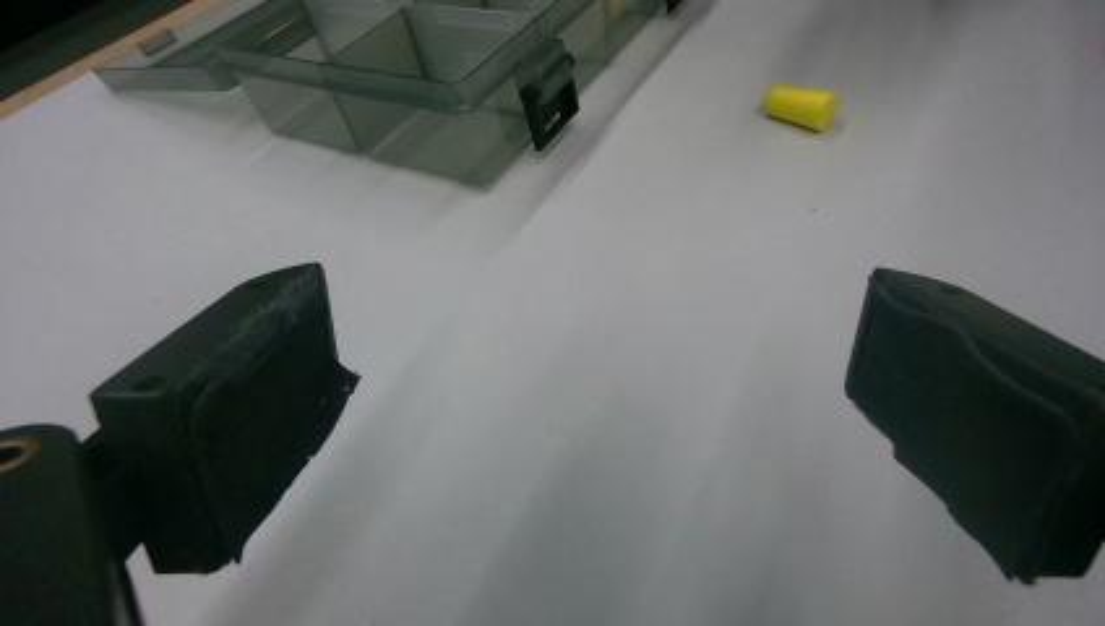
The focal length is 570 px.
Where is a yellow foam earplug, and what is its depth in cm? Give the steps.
Location: (798, 105)
Edge pixels: (767, 94), (835, 114)
Apparent size = √((835 - 767)² + (114 - 94)²) = 71 px
Actual size ≈ 2.4 cm
Distance = focal length × actual size / apparent size = 570 × 2.4 / 71 = 19.3 cm
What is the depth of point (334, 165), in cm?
23.0
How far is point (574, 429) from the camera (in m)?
0.14
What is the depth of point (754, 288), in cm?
15.8
